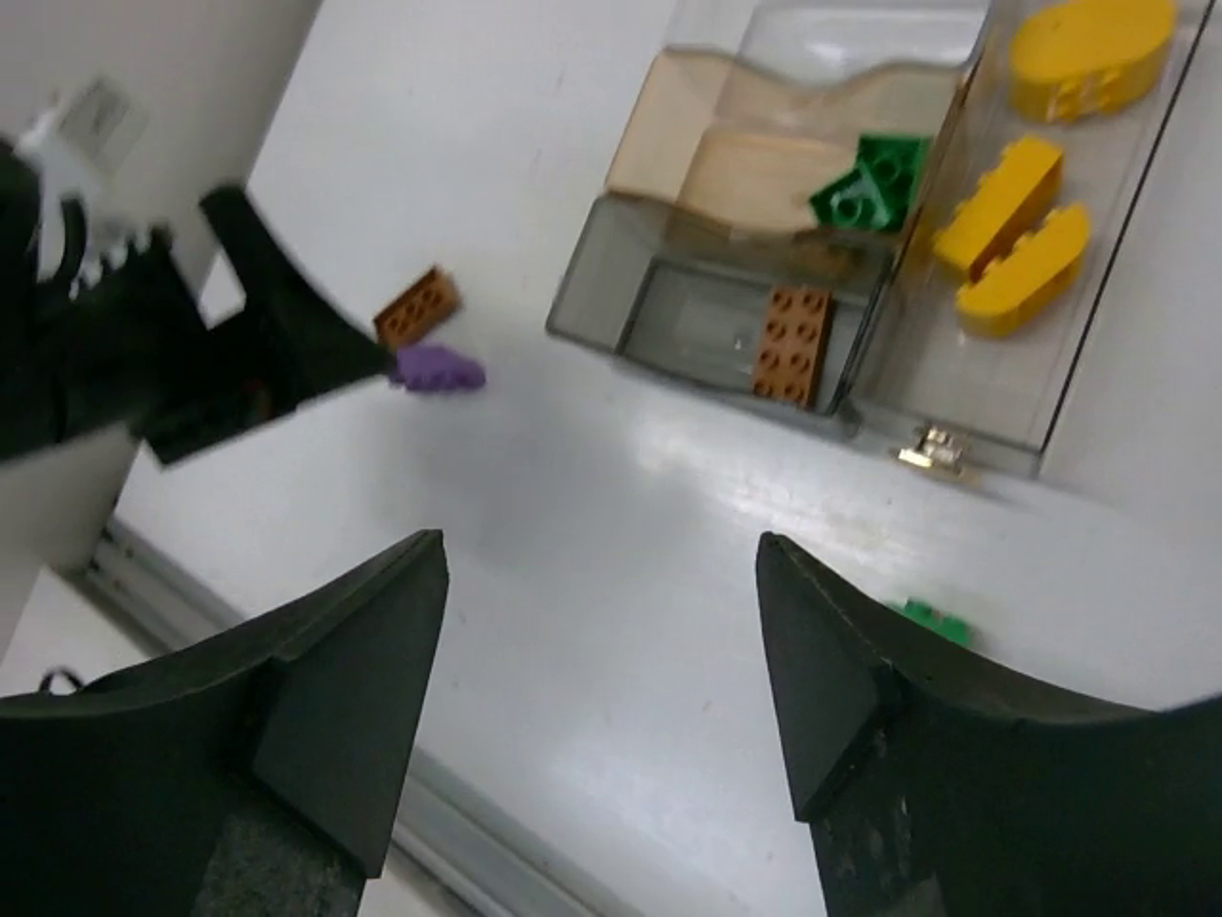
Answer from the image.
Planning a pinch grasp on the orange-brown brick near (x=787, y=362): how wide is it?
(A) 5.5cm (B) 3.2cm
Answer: (B)
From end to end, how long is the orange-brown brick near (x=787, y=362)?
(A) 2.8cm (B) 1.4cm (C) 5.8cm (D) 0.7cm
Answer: (C)
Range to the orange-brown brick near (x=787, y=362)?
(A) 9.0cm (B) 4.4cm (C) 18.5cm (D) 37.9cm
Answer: (D)
